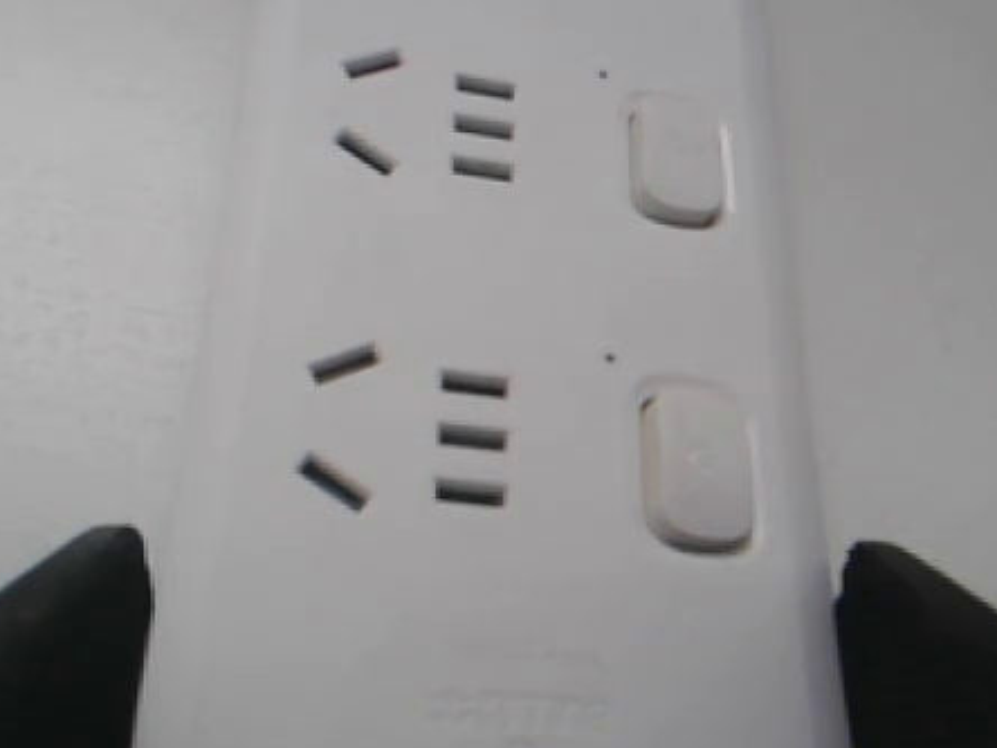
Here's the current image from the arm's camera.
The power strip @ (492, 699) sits 1.2 inches from the gripper's fingertips.
